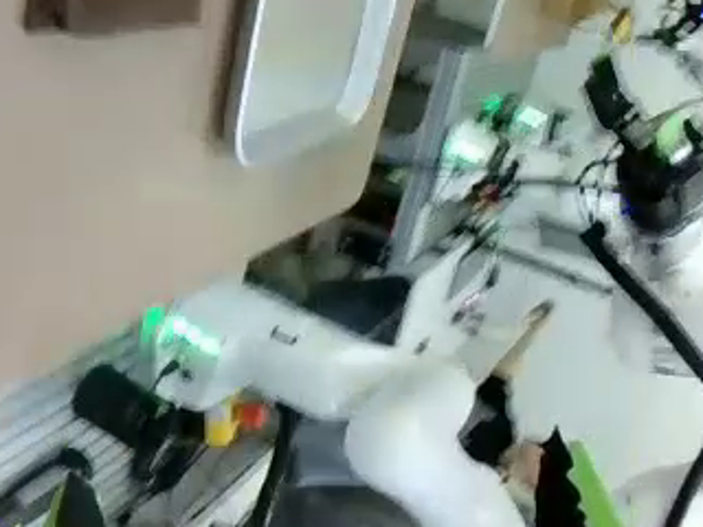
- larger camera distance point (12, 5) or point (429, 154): point (429, 154)
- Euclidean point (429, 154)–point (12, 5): 5.5 ft
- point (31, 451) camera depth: 2.8 ft
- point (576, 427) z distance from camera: 12.2 ft
